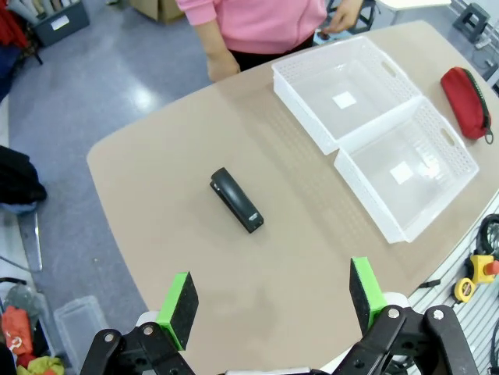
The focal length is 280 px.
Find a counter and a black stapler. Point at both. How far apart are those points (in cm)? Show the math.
Counter: at (296, 258), depth ~ 47.9 cm
Black stapler: at (236, 201), depth ~ 46.0 cm
Gap across the image ~ 14.3 cm
Depth gap = 47.9 - 46.0 = 1.9 cm
Total distance = sqrt(gap across the image**2 + depth gap**2) = sqrt(14.3**2 + 1.9**2) = 14.4 cm
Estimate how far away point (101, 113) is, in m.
1.636
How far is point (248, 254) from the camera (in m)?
0.479
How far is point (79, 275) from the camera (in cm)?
125.9
